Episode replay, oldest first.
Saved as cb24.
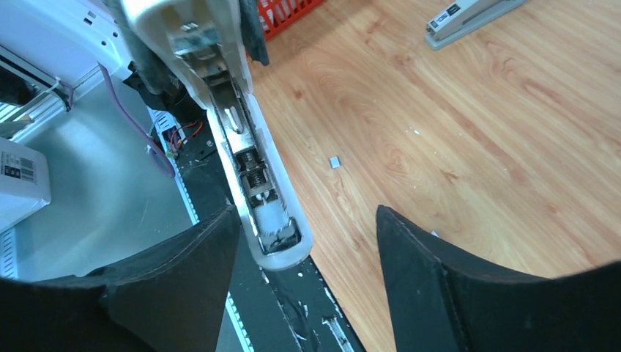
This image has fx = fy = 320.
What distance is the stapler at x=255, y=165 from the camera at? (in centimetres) 13.5 centimetres
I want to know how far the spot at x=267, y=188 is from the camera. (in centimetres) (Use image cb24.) 13.3 centimetres
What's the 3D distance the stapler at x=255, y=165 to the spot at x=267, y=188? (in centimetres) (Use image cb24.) 1.1 centimetres
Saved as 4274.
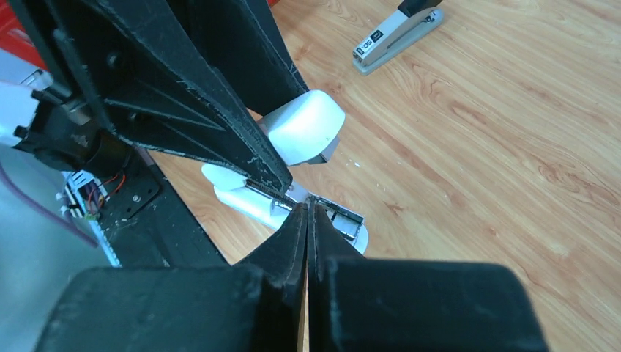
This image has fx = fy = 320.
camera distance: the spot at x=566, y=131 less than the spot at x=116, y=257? yes
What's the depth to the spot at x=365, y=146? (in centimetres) 42.4 centimetres
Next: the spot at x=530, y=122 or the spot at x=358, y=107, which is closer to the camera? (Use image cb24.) the spot at x=530, y=122
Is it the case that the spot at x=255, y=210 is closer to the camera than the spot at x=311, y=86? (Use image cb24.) yes
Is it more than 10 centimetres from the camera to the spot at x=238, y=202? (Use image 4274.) yes
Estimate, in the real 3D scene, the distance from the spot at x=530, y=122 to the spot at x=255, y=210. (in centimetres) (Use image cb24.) 40.1 centimetres
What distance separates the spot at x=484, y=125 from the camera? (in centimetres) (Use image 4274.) 40.0 centimetres
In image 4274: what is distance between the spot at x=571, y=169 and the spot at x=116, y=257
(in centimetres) 59.6 centimetres
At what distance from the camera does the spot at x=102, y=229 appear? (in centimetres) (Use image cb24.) 53.0 centimetres
